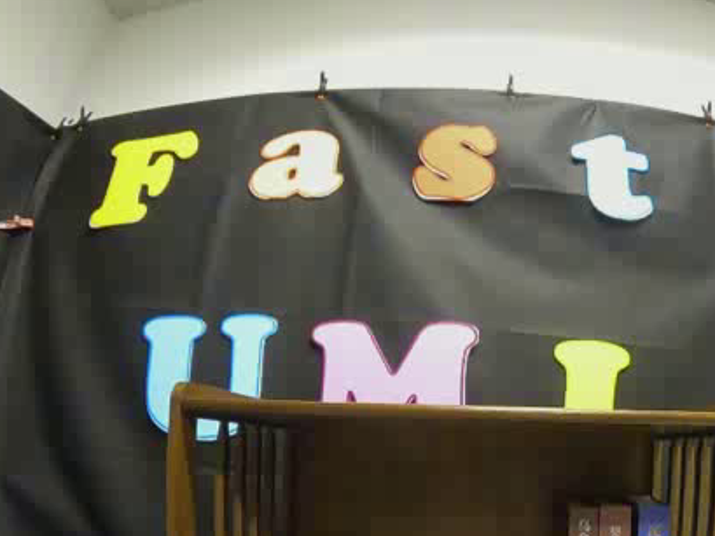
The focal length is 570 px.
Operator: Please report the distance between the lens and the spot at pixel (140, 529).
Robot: 1062 mm
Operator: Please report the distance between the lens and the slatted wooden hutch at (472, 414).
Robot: 454 mm
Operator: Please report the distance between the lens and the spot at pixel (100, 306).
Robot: 1307 mm
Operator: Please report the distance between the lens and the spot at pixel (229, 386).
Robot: 1183 mm
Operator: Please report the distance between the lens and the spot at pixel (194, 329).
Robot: 1249 mm
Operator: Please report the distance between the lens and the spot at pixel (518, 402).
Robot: 1091 mm
